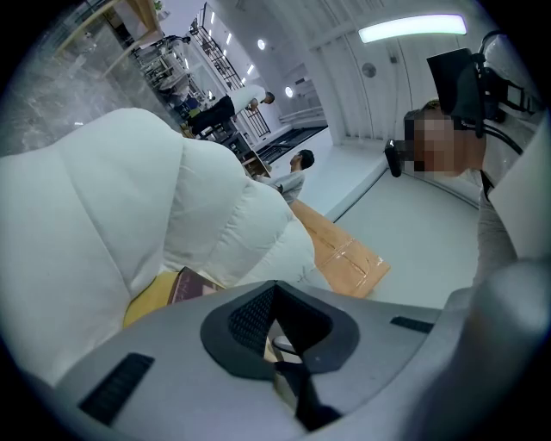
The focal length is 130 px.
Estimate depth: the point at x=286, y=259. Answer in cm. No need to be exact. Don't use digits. Forty-two centimetres.
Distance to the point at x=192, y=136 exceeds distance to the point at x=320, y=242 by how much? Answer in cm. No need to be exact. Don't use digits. Twenty-nine centimetres.
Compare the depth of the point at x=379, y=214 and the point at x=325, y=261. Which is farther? The point at x=379, y=214.
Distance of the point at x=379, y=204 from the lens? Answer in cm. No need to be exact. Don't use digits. One hundred thirty-four centimetres.
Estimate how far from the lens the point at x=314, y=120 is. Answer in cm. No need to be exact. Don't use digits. Four hundred sixty-four centimetres.
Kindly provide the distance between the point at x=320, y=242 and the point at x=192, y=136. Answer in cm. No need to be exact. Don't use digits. Two hundred twelve centimetres.
